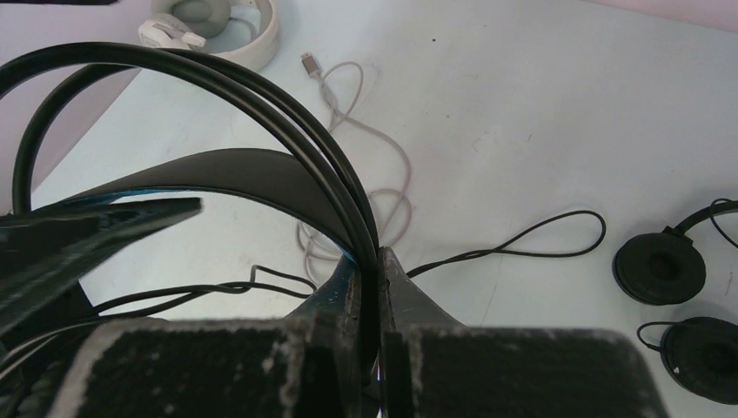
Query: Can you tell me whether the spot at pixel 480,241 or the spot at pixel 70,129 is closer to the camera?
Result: the spot at pixel 480,241
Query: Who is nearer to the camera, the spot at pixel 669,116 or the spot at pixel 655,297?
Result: the spot at pixel 655,297
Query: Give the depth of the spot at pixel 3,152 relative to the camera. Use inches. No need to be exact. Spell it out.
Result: twenty-three inches
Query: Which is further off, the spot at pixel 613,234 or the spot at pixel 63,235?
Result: the spot at pixel 613,234
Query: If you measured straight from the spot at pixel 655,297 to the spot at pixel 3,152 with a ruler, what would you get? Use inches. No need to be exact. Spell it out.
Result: thirty-six inches
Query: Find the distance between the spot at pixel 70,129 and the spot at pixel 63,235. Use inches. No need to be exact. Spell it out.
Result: twenty-nine inches
